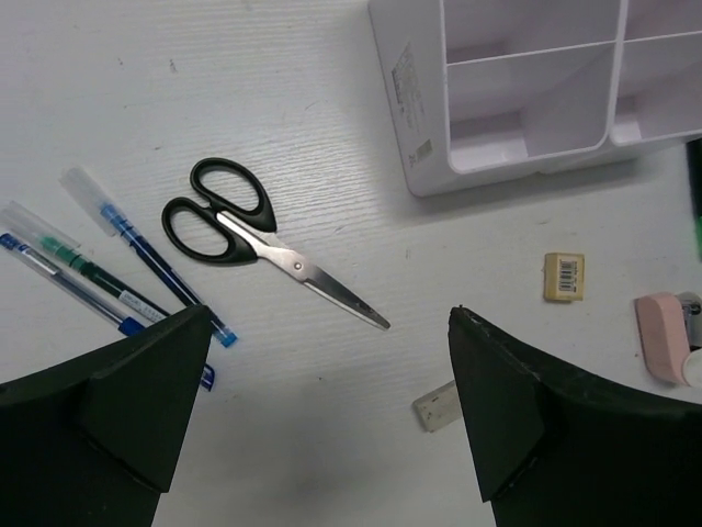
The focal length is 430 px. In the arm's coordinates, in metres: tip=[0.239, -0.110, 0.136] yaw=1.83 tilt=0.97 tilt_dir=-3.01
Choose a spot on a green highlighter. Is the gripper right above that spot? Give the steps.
Green highlighter: pixel (27, 225)
Where the gripper would land: (298, 307)
Gap right in the picture ~ -0.161 m
Gap up in the picture ~ 0.048 m
Picture right, in the arm's axes = (cos(yaw), sin(yaw)) = (cos(1.83), sin(1.83)) = (-0.256, 0.967)
Picture up, in the arm's axes = (-sin(yaw), cos(yaw)) = (-0.967, -0.256)
Move = gap right * picture right + gap up * picture up = -0.161 * (-0.256, 0.967) + 0.048 * (-0.967, -0.256) = (-0.005, -0.168) m
Goal = tip + move = (0.239, -0.110) + (-0.005, -0.168) = (0.234, -0.278) m
Distance to move = sqrt((-0.005)**2 + (-0.168)**2) = 0.168 m
Lined up (within 0.02 m)? 0.168 >= 0.02, so no
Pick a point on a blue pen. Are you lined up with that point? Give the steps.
Blue pen: pixel (77, 181)
Where the gripper would land: (298, 307)
Gap right in the picture ~ -0.134 m
Gap up in the picture ~ 0.075 m
Picture right, in the arm's axes = (cos(yaw), sin(yaw)) = (cos(1.83), sin(1.83)) = (-0.256, 0.967)
Picture up, in the arm's axes = (-sin(yaw), cos(yaw)) = (-0.967, -0.256)
Move = gap right * picture right + gap up * picture up = -0.134 * (-0.256, 0.967) + 0.075 * (-0.967, -0.256) = (-0.038, -0.149) m
Goal = tip + move = (0.239, -0.110) + (-0.038, -0.149) = (0.201, -0.259) m
Distance to move = sqrt((-0.038)**2 + (-0.149)**2) = 0.154 m
Lined up (within 0.02 m)? 0.154 >= 0.02, so no
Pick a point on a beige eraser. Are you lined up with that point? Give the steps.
Beige eraser: pixel (564, 269)
Where the gripper would land: (298, 307)
Gap right in the picture ~ 0.179 m
Gap up in the picture ~ 0.026 m
Picture right, in the arm's axes = (cos(yaw), sin(yaw)) = (cos(1.83), sin(1.83)) = (-0.256, 0.967)
Picture up, in the arm's axes = (-sin(yaw), cos(yaw)) = (-0.967, -0.256)
Move = gap right * picture right + gap up * picture up = 0.179 * (-0.256, 0.967) + 0.026 * (-0.967, -0.256) = (-0.071, 0.166) m
Goal = tip + move = (0.239, -0.110) + (-0.071, 0.166) = (0.168, 0.056) m
Distance to move = sqrt((-0.071)**2 + 0.166**2) = 0.181 m
Lined up (within 0.02 m)? 0.181 >= 0.02, so no
